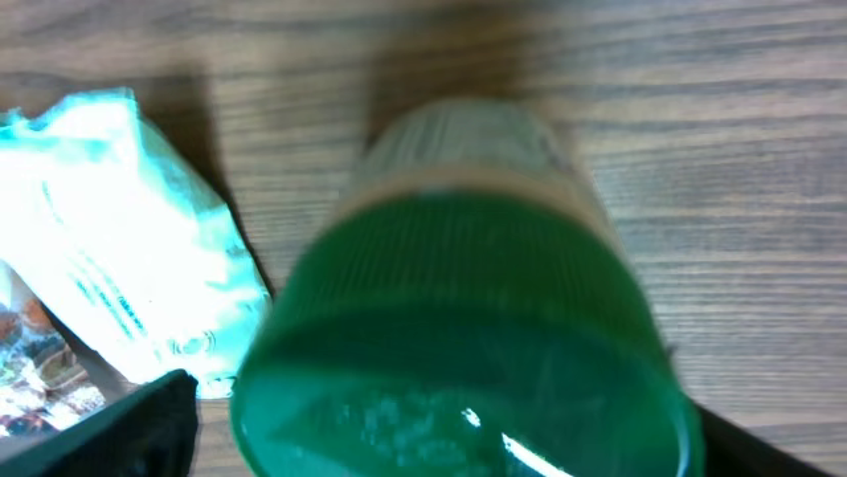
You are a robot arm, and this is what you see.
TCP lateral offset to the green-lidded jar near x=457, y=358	5 mm to the right.
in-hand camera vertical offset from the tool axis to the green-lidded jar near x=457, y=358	38 mm up.
